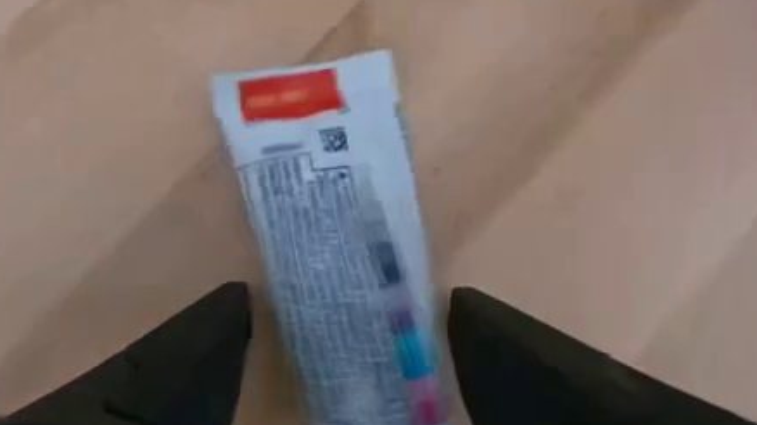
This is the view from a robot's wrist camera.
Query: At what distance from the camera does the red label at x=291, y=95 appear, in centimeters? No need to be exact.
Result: 10
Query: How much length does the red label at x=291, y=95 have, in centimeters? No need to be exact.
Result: 2
